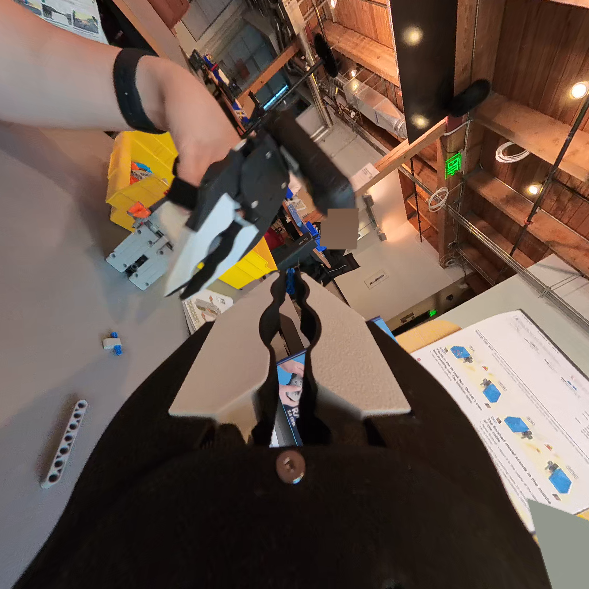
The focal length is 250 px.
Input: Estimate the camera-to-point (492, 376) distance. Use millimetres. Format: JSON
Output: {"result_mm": 444}
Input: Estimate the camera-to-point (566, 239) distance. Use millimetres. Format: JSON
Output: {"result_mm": 3247}
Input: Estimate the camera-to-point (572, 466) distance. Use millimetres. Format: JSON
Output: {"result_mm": 371}
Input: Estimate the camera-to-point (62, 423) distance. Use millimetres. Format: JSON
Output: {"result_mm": 185}
